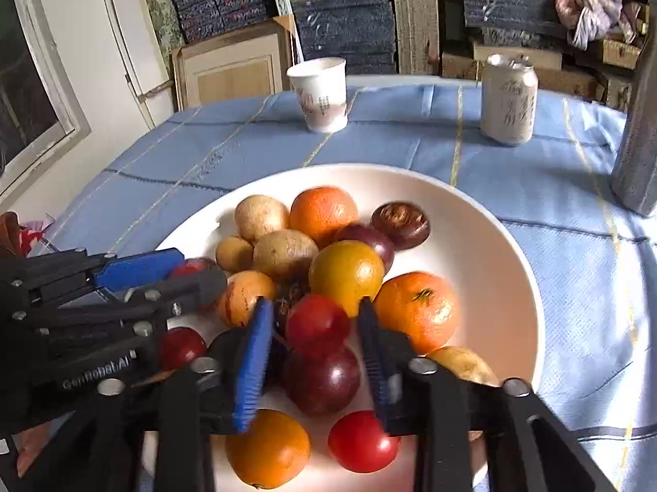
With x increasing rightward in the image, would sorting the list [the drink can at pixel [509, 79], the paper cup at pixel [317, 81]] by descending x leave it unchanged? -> yes
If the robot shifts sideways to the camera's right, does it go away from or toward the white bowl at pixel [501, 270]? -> toward
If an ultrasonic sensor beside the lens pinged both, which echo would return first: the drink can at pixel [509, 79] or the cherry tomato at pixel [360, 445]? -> the cherry tomato
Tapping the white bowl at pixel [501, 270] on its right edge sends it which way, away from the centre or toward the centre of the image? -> toward the centre
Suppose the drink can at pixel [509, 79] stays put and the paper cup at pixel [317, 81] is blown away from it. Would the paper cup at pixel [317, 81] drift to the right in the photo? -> no
